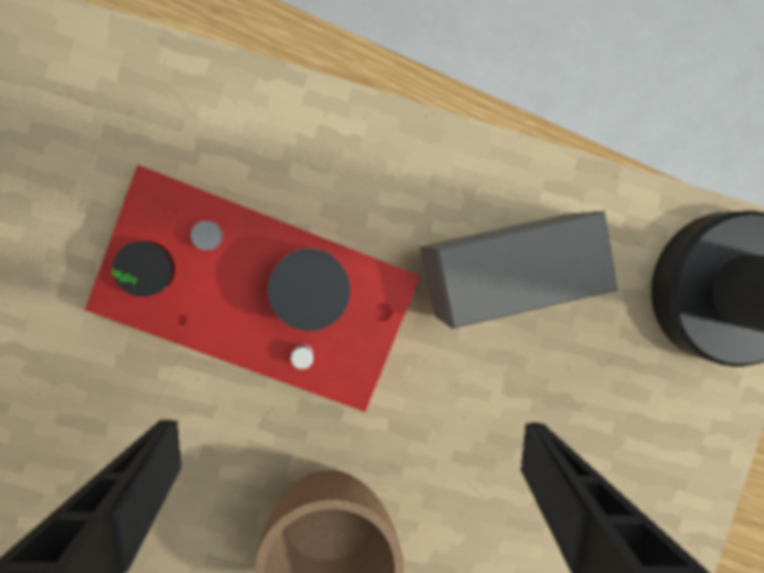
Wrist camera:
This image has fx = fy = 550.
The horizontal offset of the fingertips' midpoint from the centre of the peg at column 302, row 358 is 2 cm.
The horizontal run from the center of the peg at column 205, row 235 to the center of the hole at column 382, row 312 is 10 cm.
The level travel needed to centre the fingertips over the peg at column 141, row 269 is 11 cm.
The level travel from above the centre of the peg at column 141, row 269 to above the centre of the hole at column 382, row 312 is 13 cm.
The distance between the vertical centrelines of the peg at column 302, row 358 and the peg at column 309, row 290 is 4 cm.
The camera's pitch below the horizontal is 81 degrees.
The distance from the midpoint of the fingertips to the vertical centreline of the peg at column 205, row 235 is 9 cm.
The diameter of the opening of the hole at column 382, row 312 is 1 cm.
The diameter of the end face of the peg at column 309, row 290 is 4 cm.
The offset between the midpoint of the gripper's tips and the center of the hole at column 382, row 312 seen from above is 3 cm.
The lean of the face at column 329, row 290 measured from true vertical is 90 degrees.
